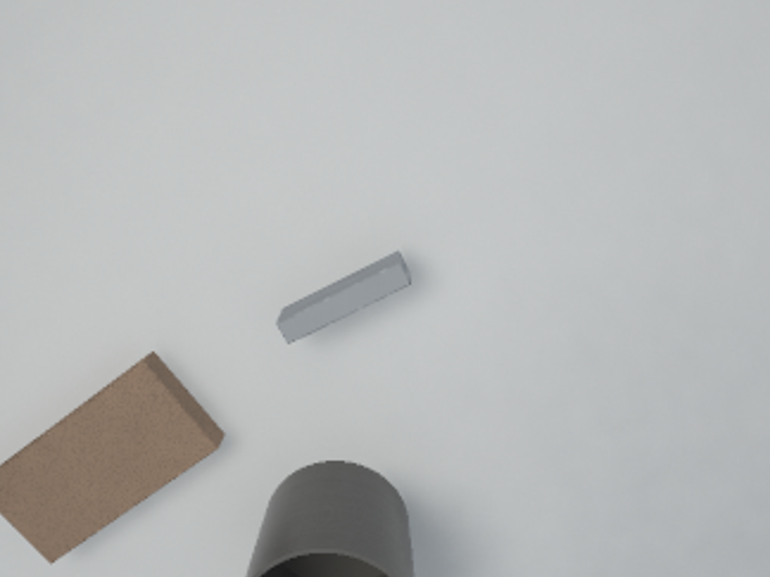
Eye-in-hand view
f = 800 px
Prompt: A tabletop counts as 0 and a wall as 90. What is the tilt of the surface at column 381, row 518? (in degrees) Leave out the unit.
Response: 89

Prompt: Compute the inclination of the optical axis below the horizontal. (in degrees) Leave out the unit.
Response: 76

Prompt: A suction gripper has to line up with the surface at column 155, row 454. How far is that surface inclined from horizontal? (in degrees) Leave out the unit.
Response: 0

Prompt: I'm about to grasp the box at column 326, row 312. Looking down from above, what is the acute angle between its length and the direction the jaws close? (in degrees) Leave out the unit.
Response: 28

